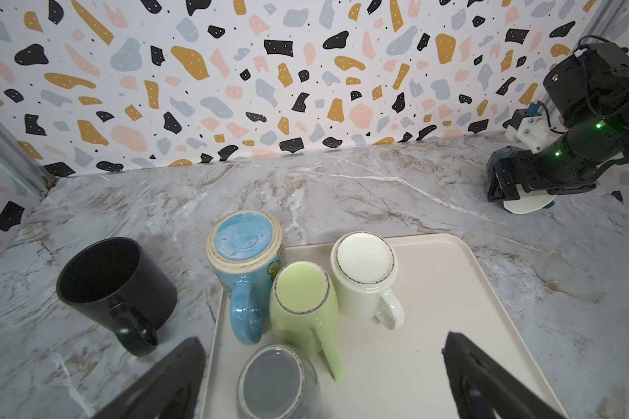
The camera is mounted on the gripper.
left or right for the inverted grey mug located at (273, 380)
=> left
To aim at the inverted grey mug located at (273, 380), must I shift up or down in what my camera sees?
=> down
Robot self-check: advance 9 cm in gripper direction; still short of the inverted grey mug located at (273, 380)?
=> No
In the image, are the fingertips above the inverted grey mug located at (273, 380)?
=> Yes
